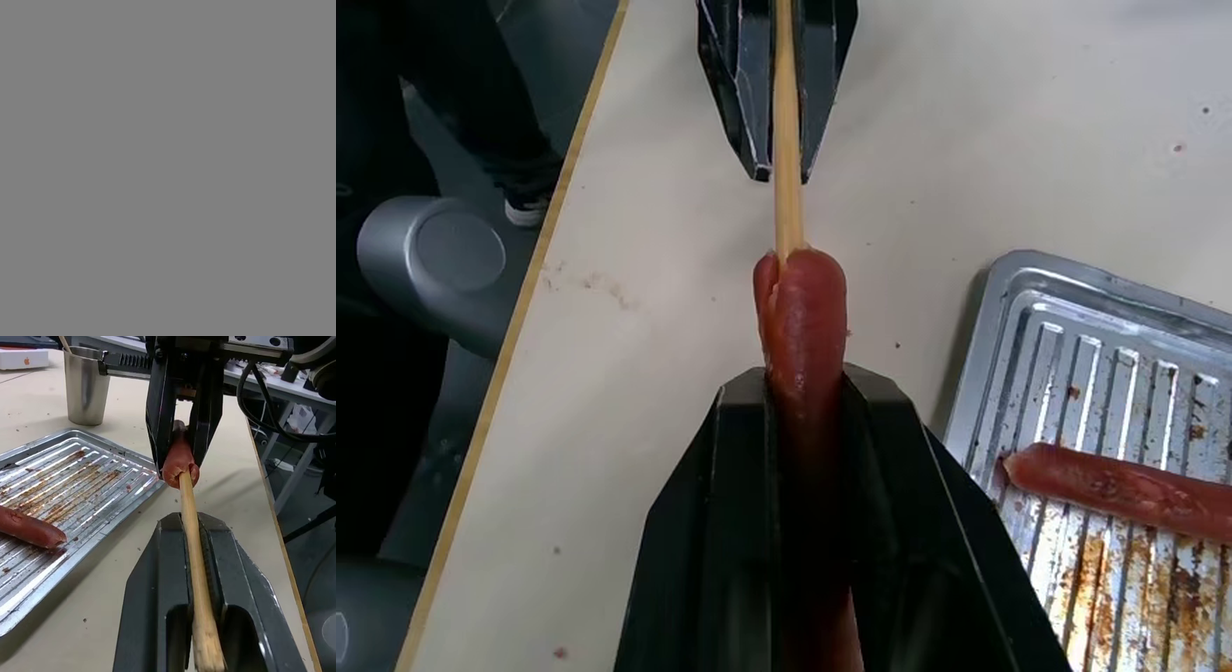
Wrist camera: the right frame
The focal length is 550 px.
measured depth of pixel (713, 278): 21 cm.
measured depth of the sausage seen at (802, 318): 9 cm.
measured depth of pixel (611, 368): 20 cm.
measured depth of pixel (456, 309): 36 cm.
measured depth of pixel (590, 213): 23 cm.
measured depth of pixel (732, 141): 12 cm.
